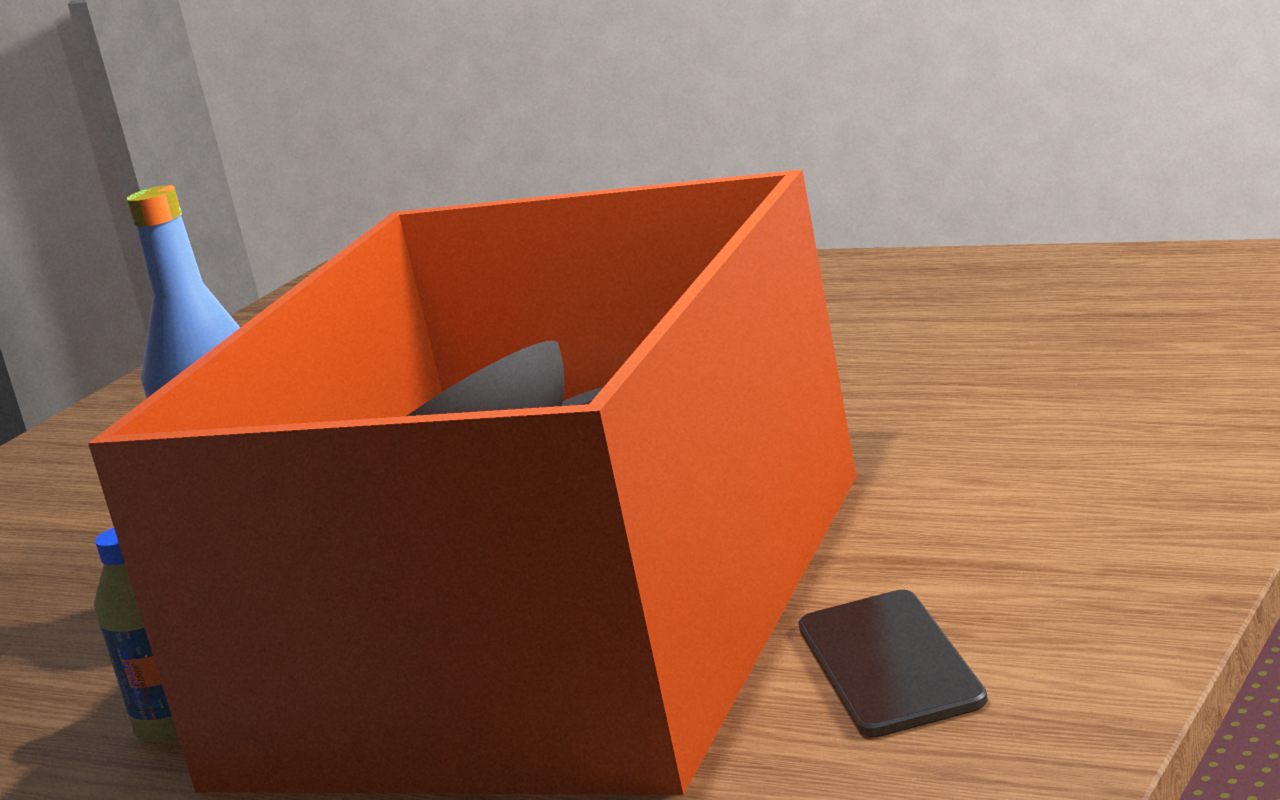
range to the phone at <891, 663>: 1.21 meters
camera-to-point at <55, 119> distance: 3.99 meters
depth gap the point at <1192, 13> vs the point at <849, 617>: 2.09 meters
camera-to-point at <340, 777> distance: 1.21 meters
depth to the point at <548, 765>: 1.16 meters
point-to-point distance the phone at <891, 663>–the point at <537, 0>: 2.59 meters
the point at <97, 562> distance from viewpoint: 1.62 meters
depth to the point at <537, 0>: 3.65 meters
